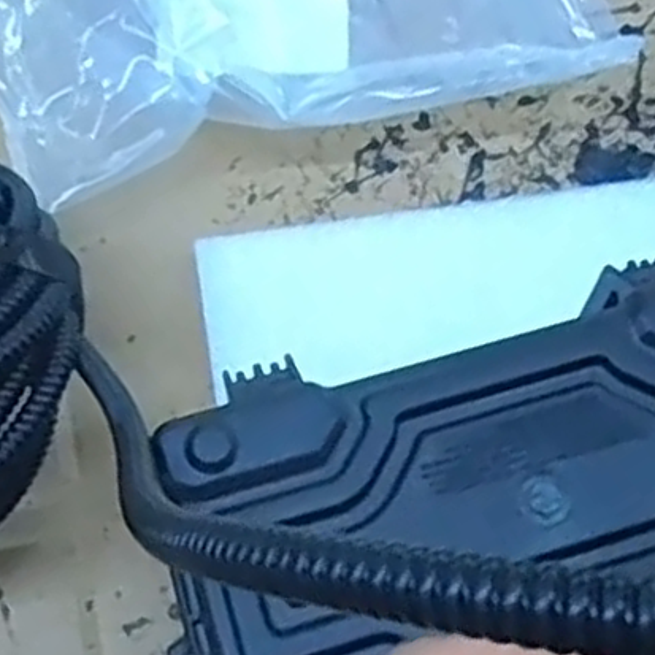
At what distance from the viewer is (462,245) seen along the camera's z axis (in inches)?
13.78

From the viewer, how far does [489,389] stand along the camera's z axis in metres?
0.247

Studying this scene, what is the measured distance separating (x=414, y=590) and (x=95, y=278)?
179 mm

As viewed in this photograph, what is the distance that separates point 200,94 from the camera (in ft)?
1.137

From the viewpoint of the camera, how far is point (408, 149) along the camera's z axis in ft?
1.253

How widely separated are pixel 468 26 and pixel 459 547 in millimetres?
230

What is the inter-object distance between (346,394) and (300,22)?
195mm

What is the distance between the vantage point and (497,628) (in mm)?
225

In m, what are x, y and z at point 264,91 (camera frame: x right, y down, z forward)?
(-0.021, -0.077, 0.352)

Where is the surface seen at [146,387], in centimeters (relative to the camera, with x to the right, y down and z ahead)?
(-5.7, 1.9, 33.6)

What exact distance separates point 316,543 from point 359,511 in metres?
0.012

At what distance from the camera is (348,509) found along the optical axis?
0.233 meters

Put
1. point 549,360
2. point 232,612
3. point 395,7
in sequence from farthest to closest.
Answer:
1. point 395,7
2. point 549,360
3. point 232,612

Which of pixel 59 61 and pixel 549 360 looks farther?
pixel 59 61

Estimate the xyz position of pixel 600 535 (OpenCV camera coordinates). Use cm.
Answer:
(6.0, 4.6, 23.3)

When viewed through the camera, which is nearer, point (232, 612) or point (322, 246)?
point (232, 612)

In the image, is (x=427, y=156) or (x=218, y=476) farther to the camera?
(x=427, y=156)

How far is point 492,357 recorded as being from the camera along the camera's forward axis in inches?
9.91

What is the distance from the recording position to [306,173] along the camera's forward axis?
1.236 ft

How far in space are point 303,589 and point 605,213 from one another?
0.610 ft

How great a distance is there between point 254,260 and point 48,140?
79mm

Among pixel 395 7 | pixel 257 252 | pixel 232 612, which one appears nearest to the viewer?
pixel 232 612

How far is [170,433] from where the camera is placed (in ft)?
0.794
